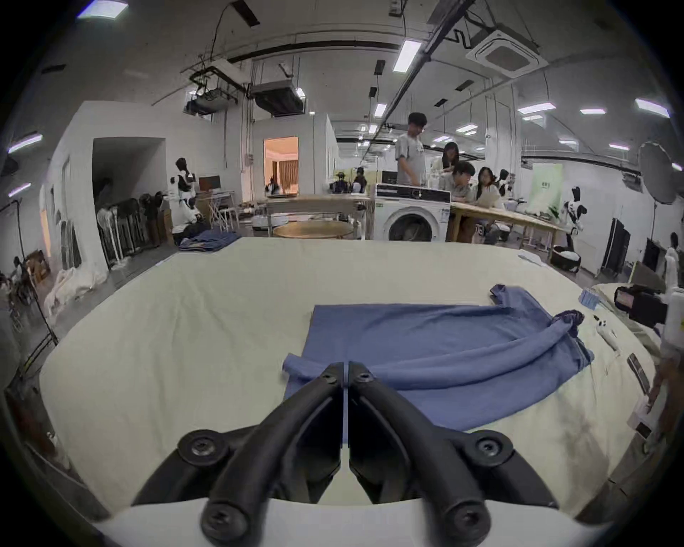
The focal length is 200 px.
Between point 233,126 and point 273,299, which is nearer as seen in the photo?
point 273,299

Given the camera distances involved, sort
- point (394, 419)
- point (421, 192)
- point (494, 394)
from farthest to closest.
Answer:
point (421, 192) → point (494, 394) → point (394, 419)

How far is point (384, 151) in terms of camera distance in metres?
7.204

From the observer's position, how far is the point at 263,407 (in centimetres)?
21.9

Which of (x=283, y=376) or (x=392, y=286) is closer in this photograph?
(x=283, y=376)

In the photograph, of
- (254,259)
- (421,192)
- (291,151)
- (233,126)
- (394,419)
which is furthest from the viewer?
(291,151)

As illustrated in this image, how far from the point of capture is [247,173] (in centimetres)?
520.3

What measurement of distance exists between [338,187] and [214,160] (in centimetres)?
446.6

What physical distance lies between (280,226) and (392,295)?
1.683 m

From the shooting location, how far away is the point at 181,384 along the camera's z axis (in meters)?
0.221

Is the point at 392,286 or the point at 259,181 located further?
the point at 259,181

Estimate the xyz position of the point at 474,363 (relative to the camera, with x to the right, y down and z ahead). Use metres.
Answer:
(0.228, 0.154, 0.280)

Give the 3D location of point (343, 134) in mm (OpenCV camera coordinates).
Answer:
(35, -5800, 7129)

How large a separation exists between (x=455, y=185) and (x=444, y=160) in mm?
563

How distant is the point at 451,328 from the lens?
358 millimetres

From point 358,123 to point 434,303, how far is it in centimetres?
895.2

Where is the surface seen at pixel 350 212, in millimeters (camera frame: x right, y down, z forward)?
(60, -494, 1567)

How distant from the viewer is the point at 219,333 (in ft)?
1.114

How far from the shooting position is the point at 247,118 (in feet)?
14.532

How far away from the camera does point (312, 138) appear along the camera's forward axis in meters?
5.139

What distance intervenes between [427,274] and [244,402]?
1.935 ft

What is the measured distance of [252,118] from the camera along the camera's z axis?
4.630 metres

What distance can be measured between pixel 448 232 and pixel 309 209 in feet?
3.737
